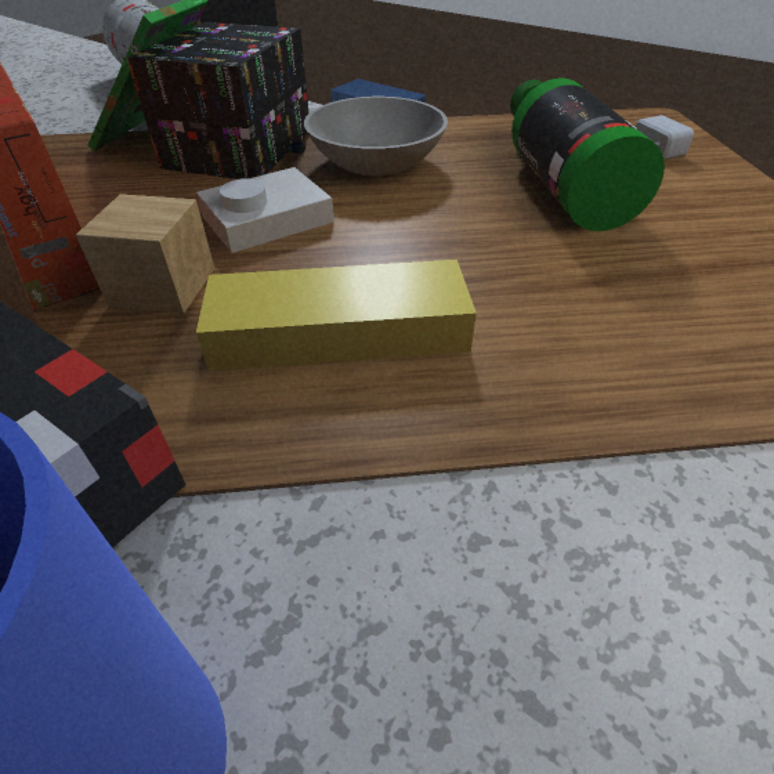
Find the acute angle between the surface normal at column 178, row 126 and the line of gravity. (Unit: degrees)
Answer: 90°.
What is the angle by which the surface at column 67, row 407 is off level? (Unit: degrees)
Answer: 0°.
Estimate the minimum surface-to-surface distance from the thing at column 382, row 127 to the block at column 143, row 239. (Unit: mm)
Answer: 118 mm.
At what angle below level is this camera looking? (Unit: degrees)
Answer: 45°.
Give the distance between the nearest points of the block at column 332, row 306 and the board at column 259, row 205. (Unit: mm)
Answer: 58 mm.
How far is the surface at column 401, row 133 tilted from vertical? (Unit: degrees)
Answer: 46°.
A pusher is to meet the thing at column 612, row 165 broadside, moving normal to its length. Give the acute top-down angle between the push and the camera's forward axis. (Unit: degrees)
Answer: 81°.
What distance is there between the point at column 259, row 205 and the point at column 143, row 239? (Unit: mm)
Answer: 90 mm.
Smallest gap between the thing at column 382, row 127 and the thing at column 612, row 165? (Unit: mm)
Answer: 46 mm.
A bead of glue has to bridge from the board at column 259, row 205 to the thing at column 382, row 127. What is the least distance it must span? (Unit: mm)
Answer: 23 mm.
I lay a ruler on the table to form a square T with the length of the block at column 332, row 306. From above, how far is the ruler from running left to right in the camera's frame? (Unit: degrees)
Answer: 84°.
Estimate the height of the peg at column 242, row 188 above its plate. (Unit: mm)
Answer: 9 mm.
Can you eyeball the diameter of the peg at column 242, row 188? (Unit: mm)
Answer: 27 mm.
